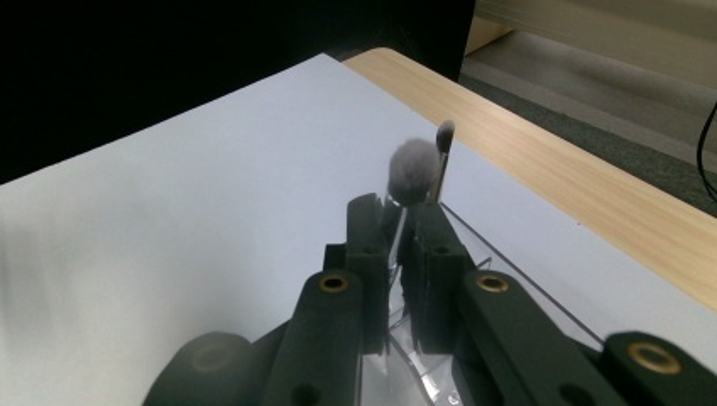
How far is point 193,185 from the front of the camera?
0.360m

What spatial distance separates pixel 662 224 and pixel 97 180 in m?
0.528

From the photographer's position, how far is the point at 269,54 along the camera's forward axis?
82.0 cm

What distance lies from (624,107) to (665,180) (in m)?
0.384

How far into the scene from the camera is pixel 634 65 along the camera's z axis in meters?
1.133

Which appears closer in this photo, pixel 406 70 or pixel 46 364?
pixel 46 364

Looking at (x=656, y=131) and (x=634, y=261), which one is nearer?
(x=634, y=261)

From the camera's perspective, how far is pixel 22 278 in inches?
11.95

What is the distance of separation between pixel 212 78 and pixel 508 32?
5.363 feet

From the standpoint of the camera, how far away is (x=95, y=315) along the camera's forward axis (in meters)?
0.273

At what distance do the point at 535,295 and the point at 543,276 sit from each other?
1.7cm

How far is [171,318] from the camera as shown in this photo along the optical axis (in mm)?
265

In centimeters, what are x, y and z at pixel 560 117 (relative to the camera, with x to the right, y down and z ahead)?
(77.5, -32.2, 139.5)

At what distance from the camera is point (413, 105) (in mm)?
444

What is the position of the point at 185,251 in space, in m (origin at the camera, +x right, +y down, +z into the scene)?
(-0.144, 0.041, 0.306)

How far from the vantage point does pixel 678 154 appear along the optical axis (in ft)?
3.939

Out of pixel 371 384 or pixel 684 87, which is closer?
pixel 371 384

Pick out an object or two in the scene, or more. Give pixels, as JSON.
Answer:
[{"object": "fluffy brush", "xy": [410, 170]}]
